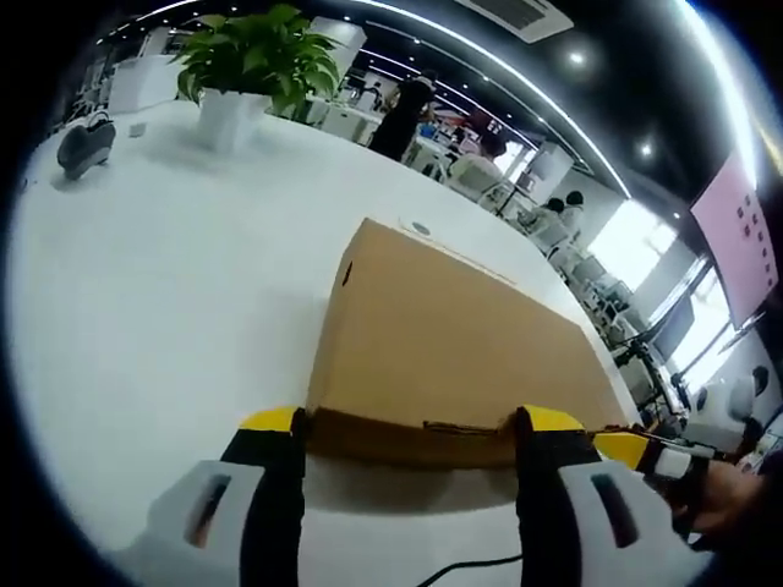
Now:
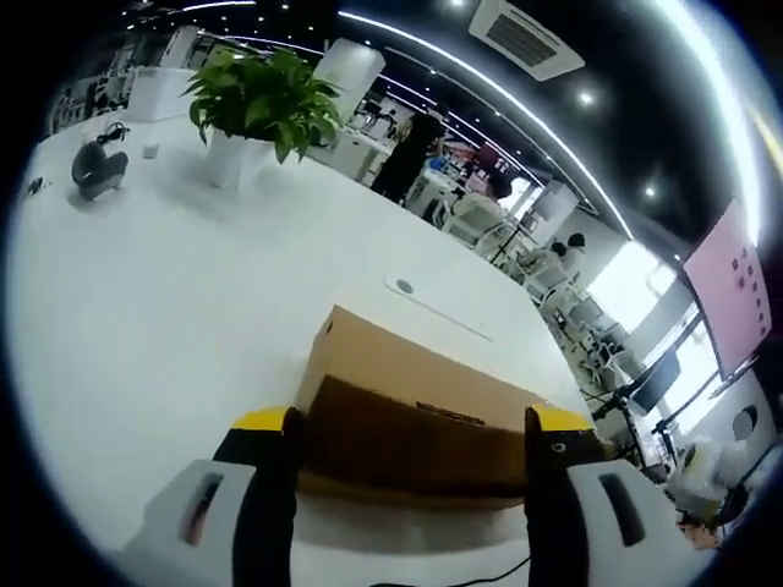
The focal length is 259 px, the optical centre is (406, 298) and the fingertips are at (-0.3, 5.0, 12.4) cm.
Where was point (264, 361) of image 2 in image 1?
[280, 310]
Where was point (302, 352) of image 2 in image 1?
[324, 292]
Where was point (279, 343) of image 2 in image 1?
[295, 288]
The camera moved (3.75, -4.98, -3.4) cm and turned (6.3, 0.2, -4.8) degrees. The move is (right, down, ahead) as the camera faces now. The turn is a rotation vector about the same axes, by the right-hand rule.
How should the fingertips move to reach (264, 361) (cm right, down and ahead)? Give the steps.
Match in image 1: (280, 310)
Lens distortion: too large to triangulate
Depth ≈ 24.3 cm
Right of the camera ≈ -15.2 cm
Down from the camera ≈ 6.8 cm
Offset = (right, down, depth) - fingertips = (-15.2, 6.8, 24.3) - (-0.3, 5.0, 12.4) = (-14.9, 1.8, 11.9) cm
Between the fingers? no
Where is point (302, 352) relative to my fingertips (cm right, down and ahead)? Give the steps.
Match in image 1: (324, 292)
Lens distortion: too large to triangulate
Depth ≈ 28.2 cm
Right of the camera ≈ -12.2 cm
Down from the camera ≈ 6.4 cm
Offset = (right, down, depth) - fingertips = (-12.2, 6.4, 28.2) - (-0.3, 5.0, 12.4) = (-11.9, 1.4, 15.8) cm
Between the fingers? no
